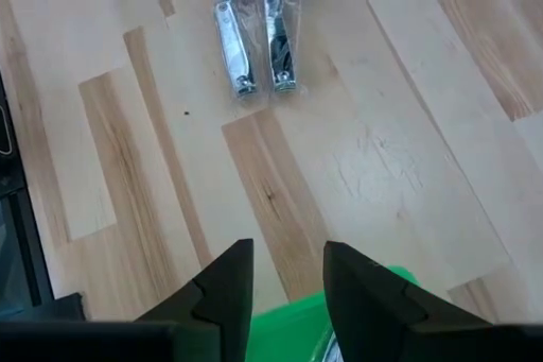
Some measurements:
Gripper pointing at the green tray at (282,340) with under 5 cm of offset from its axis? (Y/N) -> N
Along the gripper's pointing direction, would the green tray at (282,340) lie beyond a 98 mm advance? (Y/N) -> N
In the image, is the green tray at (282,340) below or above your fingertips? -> below
